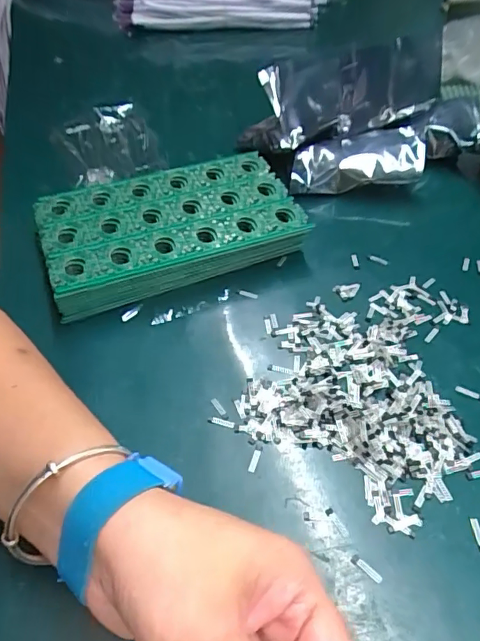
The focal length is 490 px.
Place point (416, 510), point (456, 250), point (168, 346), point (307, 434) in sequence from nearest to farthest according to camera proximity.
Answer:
point (416, 510)
point (307, 434)
point (168, 346)
point (456, 250)

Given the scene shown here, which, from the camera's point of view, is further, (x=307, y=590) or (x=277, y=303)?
(x=277, y=303)

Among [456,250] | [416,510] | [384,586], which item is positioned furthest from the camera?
[456,250]

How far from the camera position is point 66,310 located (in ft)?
1.183

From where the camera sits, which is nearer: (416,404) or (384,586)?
(384,586)

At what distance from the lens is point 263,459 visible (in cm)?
29.6

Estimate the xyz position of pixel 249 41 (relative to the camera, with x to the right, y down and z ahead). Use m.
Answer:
(0.016, -0.435, 0.767)

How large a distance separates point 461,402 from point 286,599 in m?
0.189

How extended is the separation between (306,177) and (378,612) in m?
0.362

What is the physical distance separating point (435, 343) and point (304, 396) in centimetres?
10.9

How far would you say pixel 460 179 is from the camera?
0.494 metres

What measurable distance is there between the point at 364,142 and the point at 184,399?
0.309 metres

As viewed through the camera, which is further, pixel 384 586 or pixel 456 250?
pixel 456 250

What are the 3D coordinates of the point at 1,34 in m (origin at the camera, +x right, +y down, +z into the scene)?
(-0.420, -0.503, 0.875)

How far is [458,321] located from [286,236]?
0.480ft

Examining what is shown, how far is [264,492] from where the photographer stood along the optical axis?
28.2 centimetres

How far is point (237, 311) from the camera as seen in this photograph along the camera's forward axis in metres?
0.376

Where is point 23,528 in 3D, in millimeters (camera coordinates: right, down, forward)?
(-100, 96, 223)

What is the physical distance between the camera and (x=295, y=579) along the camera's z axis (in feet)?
0.617

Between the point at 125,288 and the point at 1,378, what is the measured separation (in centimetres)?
12.9

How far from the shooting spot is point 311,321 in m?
0.364

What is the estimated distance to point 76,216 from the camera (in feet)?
1.313

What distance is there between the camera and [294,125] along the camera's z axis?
18.16 inches
